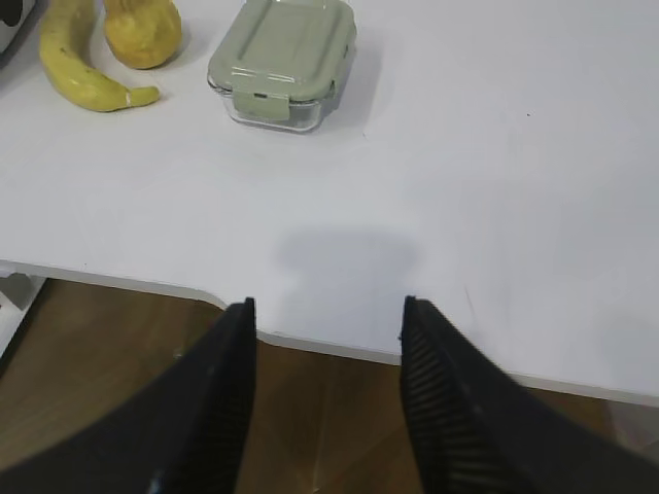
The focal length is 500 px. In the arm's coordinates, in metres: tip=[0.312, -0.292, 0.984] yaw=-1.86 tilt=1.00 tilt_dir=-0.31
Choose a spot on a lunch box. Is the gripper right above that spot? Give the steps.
Lunch box: at (280, 64)
Spot straight below the gripper: (314, 461)
Gap right in the picture ~ -0.025 m
Gap up in the picture ~ 0.271 m
Picture right, in the arm's axes = (cos(yaw), sin(yaw)) = (cos(-1.86), sin(-1.86)) = (-0.285, -0.958)
Picture up, in the arm's axes = (-sin(yaw), cos(yaw)) = (0.958, -0.285)
Move = gap right * picture right + gap up * picture up = -0.025 * (-0.285, -0.958) + 0.271 * (0.958, -0.285) = (0.267, -0.053) m
Target = tip + move = (0.312, -0.292) + (0.267, -0.053) = (0.579, -0.345) m
Distance to move = sqrt(0.267**2 + (-0.053)**2) = 0.272 m
Lined up (within 0.02 m)? 0.272 >= 0.02, so no
